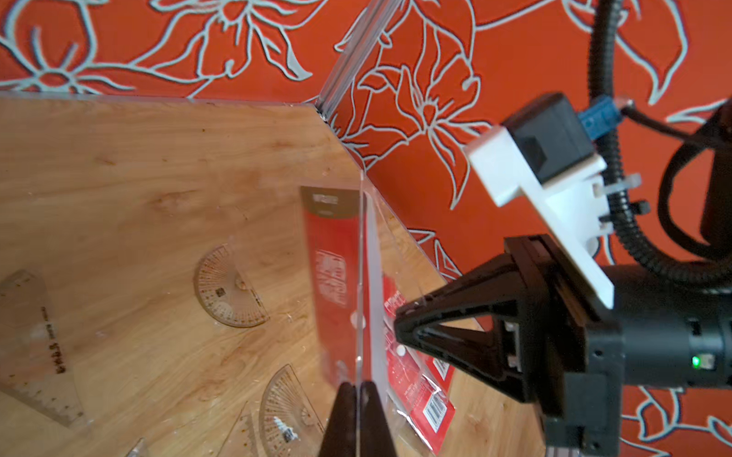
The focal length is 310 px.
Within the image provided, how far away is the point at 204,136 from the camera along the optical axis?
1.401ft

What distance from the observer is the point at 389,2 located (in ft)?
1.880

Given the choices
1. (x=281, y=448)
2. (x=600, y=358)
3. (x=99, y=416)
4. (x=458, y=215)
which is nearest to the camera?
(x=600, y=358)

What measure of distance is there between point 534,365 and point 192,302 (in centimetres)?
29.5

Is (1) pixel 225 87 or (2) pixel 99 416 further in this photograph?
(1) pixel 225 87

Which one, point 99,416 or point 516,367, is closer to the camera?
point 516,367

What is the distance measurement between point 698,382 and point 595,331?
61 mm

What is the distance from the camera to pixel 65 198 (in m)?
0.283

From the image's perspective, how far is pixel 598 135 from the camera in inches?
5.71

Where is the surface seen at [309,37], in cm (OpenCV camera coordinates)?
(-10.2, -32.2, 54.4)

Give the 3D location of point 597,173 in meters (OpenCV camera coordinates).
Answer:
(0.107, -0.024, 0.146)

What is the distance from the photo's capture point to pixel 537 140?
0.144 metres

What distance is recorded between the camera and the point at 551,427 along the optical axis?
15.6 centimetres

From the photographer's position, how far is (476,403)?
1.493 feet

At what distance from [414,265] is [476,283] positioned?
1.193 ft

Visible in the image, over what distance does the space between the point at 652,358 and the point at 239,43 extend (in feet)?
1.822

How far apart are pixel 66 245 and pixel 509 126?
0.358m

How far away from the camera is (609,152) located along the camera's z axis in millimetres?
144

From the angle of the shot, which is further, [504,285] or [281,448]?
[281,448]

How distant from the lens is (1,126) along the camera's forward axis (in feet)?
0.925

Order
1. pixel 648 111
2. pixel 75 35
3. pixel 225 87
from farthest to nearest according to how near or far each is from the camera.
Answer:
1. pixel 225 87
2. pixel 648 111
3. pixel 75 35

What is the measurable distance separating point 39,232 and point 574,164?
0.395 metres

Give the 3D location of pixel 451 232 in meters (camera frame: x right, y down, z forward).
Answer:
(0.174, 0.006, 0.635)
